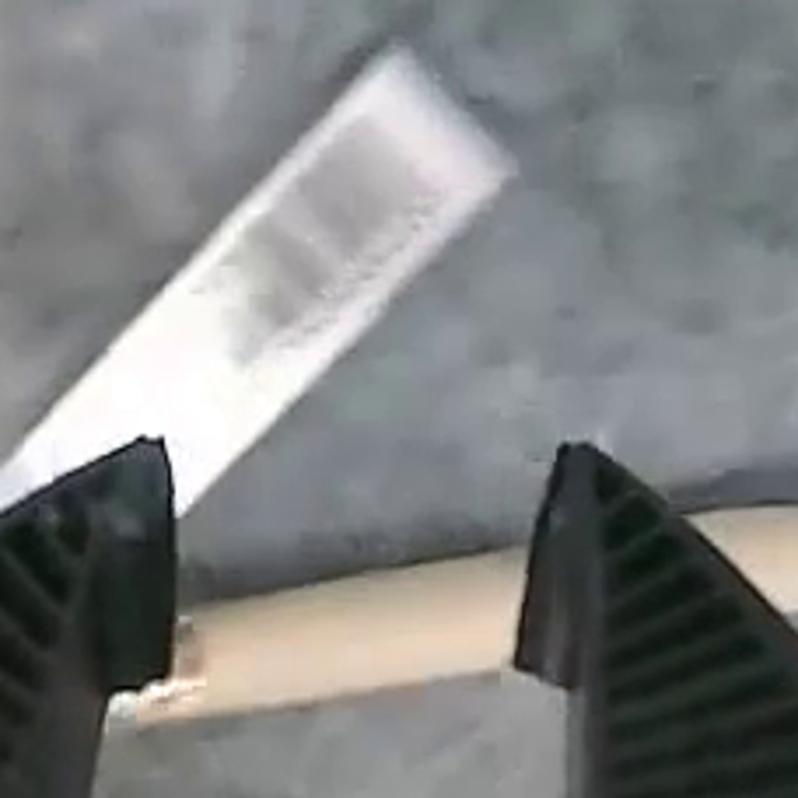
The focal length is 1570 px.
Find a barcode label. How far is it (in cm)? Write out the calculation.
Position in the image: (390, 176)
Edges: (176, 276), (300, 394)
Span in pixels = sqrt((300 - 176)^2 + (394 - 276)^2) = 171 px
Real span ≈ 1.7 cm
Depth = focal length * real span / span in pixels = 1570 * 1.7 / 171 = 15.6 cm
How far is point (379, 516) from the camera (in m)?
0.16
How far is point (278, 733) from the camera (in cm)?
16.8
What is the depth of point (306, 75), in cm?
15.4
